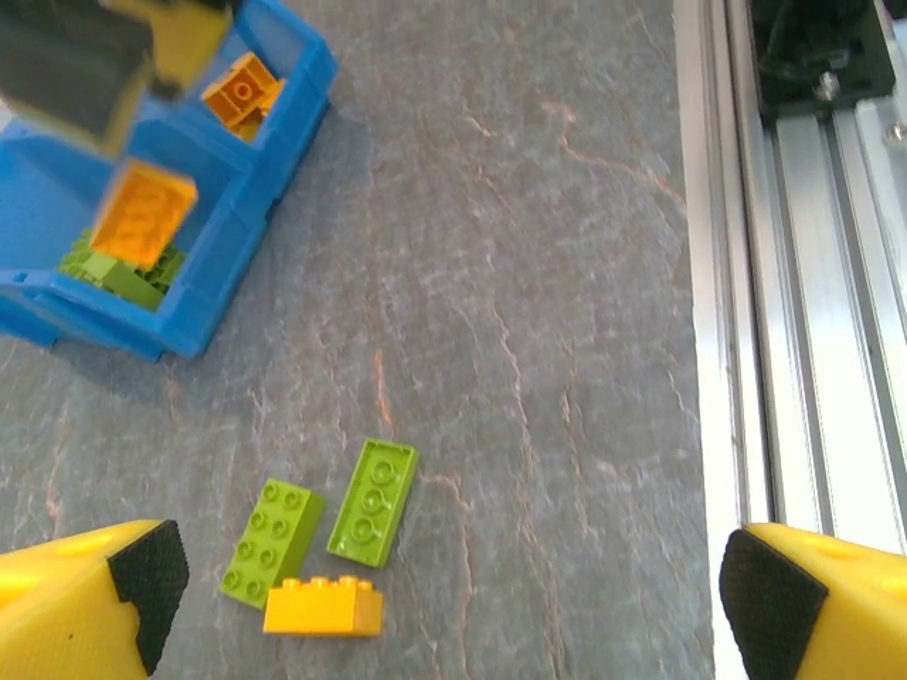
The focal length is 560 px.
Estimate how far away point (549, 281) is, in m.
0.349
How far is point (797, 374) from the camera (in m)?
0.274
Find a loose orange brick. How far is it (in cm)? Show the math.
Location: (323, 607)
Opposite edges: (267, 603), (382, 607)
Apparent size = √((382 - 267)² + (607 - 603)²) = 115 px
True size ≈ 5.6 cm
Depth = focal length × true size / apparent size = 560 × 5.6 / 115 = 27.3 cm
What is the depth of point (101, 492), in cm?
38.5
